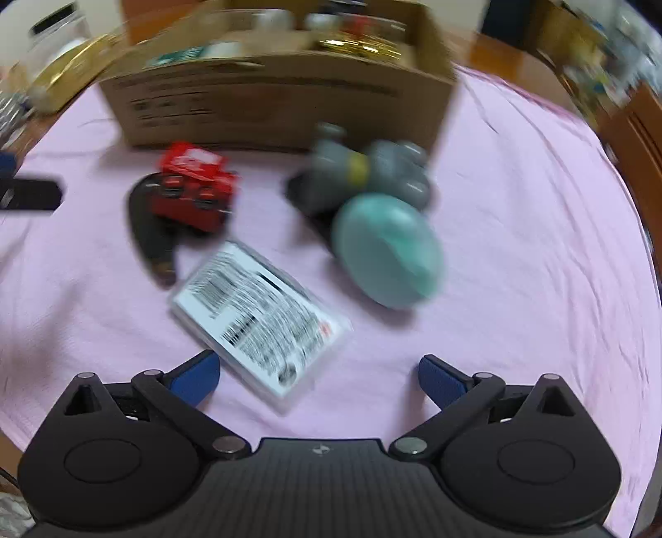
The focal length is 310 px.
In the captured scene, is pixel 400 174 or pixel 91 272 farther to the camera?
pixel 91 272

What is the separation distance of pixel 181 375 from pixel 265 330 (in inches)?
2.32

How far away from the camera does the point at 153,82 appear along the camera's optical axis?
0.148m

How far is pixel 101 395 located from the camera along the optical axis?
6.6 cm

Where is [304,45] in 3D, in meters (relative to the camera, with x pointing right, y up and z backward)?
(-0.019, 0.265, -0.266)

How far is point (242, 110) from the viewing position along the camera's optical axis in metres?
0.173

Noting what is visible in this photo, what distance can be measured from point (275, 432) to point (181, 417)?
0.084m

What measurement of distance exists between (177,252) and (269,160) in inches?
3.55

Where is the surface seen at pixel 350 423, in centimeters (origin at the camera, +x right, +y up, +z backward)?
(1.4, -6.8, -14.0)

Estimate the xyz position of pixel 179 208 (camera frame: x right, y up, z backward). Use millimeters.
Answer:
(-78, 42, -152)

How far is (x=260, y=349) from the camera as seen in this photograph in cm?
14.8

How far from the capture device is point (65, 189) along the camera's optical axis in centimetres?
19.5

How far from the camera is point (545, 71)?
2041 mm

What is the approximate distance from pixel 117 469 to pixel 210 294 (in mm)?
121

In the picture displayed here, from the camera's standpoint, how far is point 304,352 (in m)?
0.151

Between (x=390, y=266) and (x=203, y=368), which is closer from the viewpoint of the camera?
(x=203, y=368)

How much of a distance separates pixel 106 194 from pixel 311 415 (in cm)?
21.9

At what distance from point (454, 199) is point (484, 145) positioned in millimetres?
85

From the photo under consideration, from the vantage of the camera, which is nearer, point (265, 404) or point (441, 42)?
point (265, 404)

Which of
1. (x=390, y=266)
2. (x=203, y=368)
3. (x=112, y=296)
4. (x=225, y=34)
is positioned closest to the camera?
(x=203, y=368)

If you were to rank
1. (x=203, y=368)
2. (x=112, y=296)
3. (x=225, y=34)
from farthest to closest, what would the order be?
1. (x=225, y=34)
2. (x=112, y=296)
3. (x=203, y=368)

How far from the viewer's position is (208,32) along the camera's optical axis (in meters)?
0.251

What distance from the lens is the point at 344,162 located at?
14.4 centimetres
